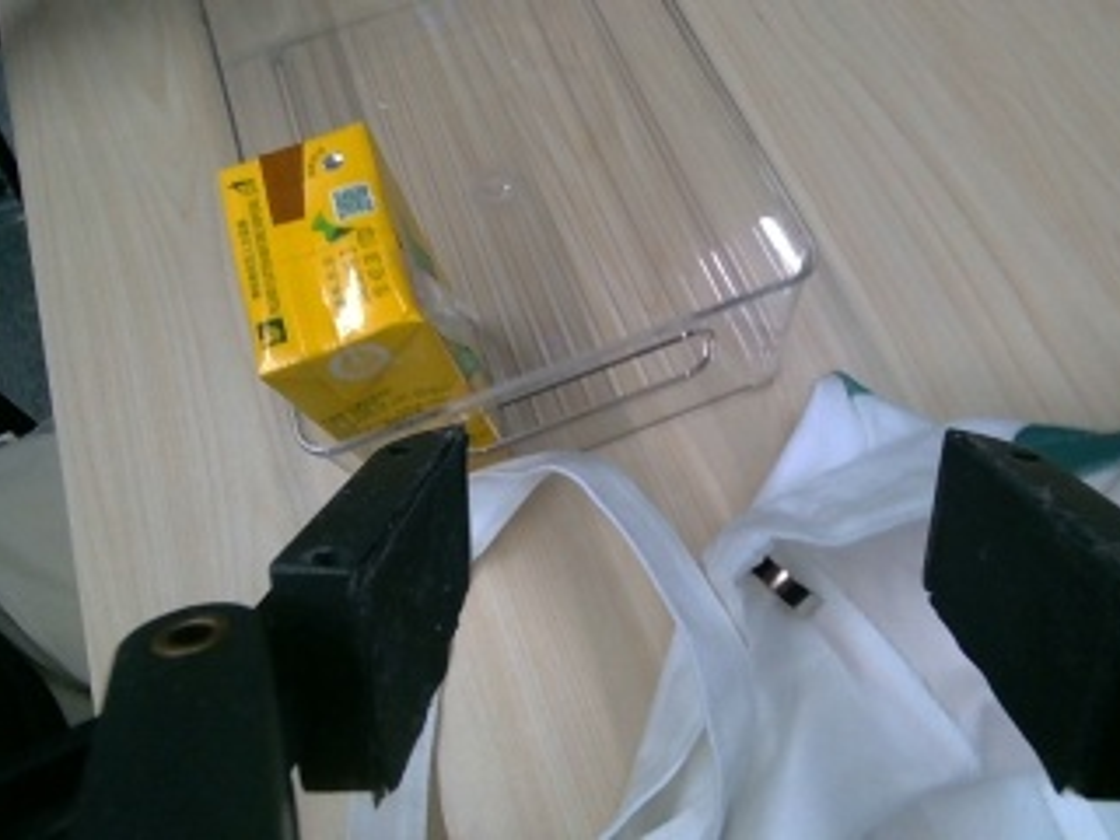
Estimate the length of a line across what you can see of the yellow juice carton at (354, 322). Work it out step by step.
Physical span ≈ 7.4 cm
Opposite edges: (289, 149), (391, 421)
Span in pixels = √((391 − 289)² + (421 − 149)²) = 290 px
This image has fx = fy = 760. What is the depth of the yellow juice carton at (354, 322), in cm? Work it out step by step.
Distance from the camera = focal length × physical span / span in pixels = 760 × 7.4 / 290 = 19.4 cm
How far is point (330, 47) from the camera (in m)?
0.365
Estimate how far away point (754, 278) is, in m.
0.305
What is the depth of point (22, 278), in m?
1.124
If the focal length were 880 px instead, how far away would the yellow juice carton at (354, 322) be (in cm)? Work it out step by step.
Distance from the camera = focal length × physical span / span in pixels = 880 × 7.4 / 290 = 22.5 cm
